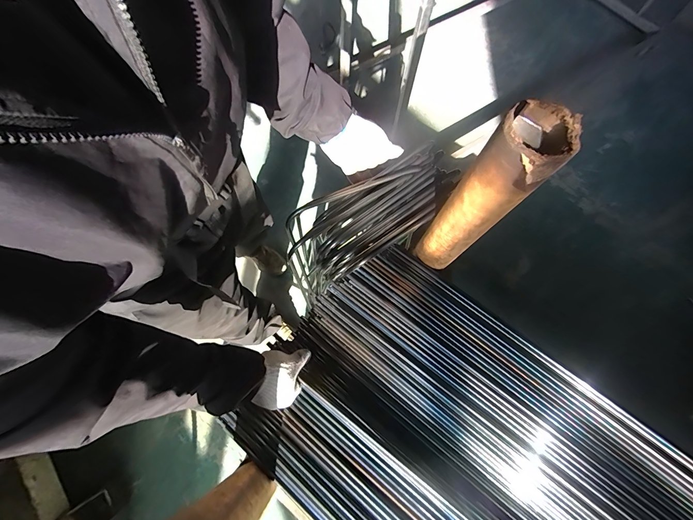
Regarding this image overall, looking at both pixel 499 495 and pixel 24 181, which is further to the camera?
pixel 499 495

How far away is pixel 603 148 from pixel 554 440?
1.677 m

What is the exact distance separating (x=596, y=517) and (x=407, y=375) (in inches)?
16.20

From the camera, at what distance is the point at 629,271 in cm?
144.1

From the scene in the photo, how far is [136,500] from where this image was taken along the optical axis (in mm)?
1096

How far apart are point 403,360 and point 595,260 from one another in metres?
1.407

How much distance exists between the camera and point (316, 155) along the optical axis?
162.1 cm

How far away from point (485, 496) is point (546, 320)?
1012mm

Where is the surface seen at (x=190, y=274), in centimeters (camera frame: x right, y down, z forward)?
(-21.0, 1.9, 41.6)

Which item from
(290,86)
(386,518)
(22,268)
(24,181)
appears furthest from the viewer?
(386,518)

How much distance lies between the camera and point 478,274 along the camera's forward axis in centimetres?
147.2

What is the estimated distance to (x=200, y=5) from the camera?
210 mm

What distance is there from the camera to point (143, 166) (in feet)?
0.668

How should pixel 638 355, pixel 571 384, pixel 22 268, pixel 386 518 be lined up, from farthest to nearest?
pixel 638 355, pixel 571 384, pixel 386 518, pixel 22 268

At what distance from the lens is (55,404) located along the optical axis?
254 mm

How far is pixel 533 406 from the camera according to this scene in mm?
618

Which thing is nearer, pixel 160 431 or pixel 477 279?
pixel 160 431

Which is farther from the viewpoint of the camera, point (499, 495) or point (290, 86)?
point (499, 495)

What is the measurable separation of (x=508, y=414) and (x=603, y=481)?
0.660 ft

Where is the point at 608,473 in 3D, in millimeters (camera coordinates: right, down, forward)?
(499, 407, 586)

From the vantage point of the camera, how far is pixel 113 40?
16.1 centimetres

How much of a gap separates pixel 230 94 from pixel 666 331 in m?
1.827

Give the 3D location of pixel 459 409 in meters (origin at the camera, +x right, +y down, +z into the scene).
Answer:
(0.225, 0.299, 0.615)
